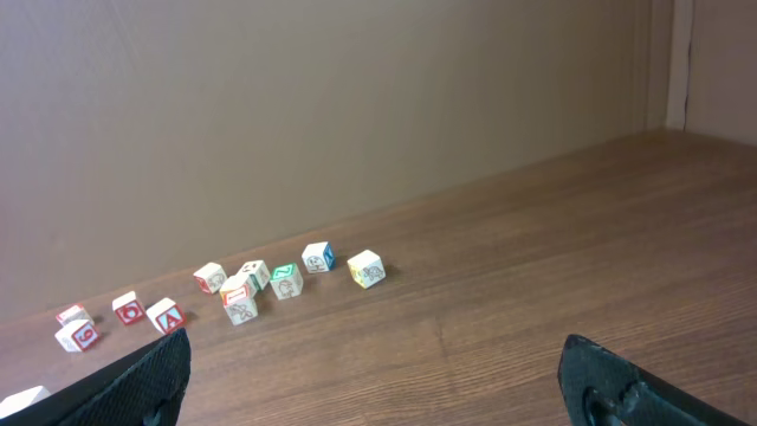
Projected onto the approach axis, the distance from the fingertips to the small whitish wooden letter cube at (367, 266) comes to 12 inches.
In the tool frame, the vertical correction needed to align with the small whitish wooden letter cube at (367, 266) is 7 inches down.
